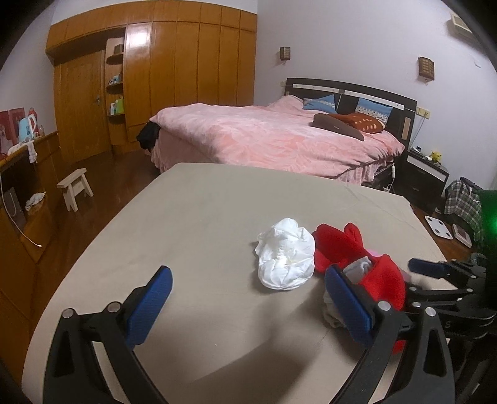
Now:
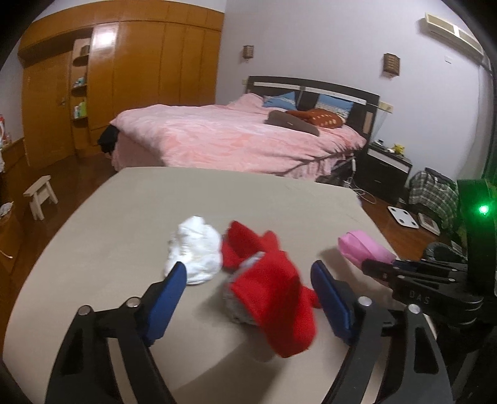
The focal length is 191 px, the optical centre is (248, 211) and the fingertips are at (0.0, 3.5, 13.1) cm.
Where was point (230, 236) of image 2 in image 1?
[317, 240]
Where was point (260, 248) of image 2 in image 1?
[362, 252]
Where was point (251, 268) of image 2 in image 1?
[368, 272]
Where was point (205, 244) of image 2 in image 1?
[302, 248]
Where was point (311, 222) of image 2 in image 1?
[379, 229]
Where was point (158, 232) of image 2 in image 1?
[231, 234]
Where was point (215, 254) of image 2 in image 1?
[311, 258]
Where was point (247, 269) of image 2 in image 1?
[366, 273]
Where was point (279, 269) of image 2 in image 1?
[391, 273]
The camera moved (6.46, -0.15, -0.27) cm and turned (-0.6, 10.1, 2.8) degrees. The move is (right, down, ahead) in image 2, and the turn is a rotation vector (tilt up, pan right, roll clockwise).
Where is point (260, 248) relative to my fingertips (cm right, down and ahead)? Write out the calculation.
In image 1: (362, 252)
Lens distortion: too large to triangulate
Depth by eye ≈ 18.1 cm
Right of the camera = (x − centre x) × depth / focal length = (260 − 248) × 18.1 / 191 = 1.1 cm
Down from the camera = (y − centre y) × depth / focal length = (248 − 211) × 18.1 / 191 = 3.5 cm
Offset = (right, down, depth) − fingertips = (1.1, 3.5, 18.1) − (0.0, 3.5, 13.1) = (1.1, 0.0, 5.0) cm
Would the fingertips close on that exact spot? no
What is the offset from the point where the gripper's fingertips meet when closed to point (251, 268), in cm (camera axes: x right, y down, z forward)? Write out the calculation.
In image 1: (368, 272)
Lens distortion: too large to triangulate
Depth by eye ≈ 12.5 cm
Right of the camera = (x − centre x) × depth / focal length = (251 − 248) × 12.5 / 191 = 0.2 cm
Down from the camera = (y − centre y) × depth / focal length = (268 − 211) × 12.5 / 191 = 3.7 cm
Offset = (right, down, depth) − fingertips = (0.2, 3.7, 12.5) − (0.0, 3.5, 13.1) = (0.2, 0.2, -0.6) cm
Would the fingertips close on that exact spot? yes
